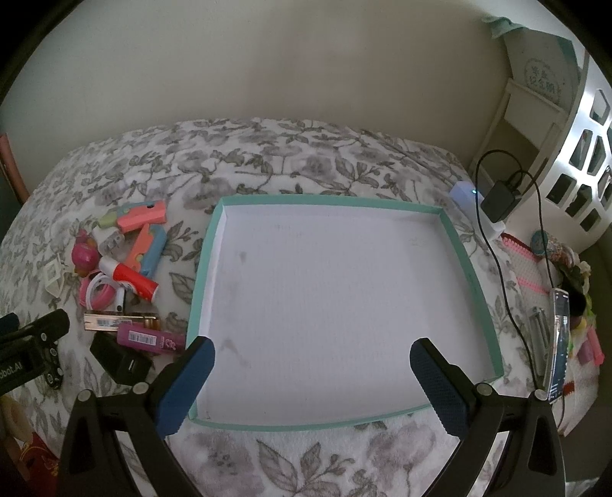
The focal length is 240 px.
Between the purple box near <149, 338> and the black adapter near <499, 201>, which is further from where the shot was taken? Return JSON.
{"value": "black adapter"}
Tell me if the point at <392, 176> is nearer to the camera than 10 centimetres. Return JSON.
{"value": false}
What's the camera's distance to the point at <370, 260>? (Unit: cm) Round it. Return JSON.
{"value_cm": 25}
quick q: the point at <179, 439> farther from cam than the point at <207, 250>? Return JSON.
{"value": false}
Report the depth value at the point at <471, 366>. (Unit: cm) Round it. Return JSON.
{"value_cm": 19}
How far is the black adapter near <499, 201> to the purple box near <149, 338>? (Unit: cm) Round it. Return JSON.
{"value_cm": 47}
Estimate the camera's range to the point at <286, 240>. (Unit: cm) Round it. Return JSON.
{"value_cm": 26}
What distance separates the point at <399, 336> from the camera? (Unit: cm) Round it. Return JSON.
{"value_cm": 21}
